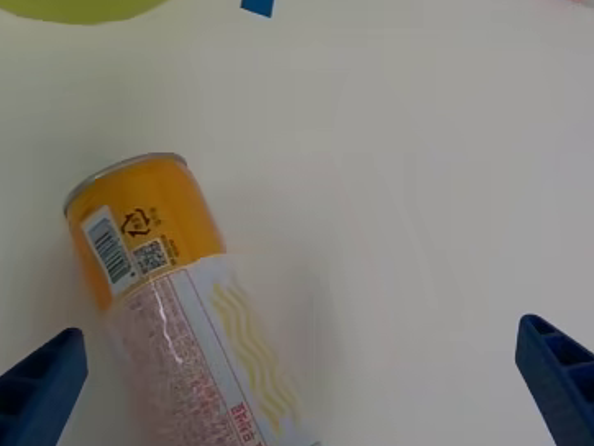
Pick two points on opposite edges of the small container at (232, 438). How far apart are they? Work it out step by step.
Physical span ≈ 4.9 cm
Edges: (128, 376), (255, 316)
Span in the image = √((255 - 128)² + (376 - 316)²) = 140 px
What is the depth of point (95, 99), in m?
0.31
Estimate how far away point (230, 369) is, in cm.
21.4
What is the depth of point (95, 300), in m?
0.24
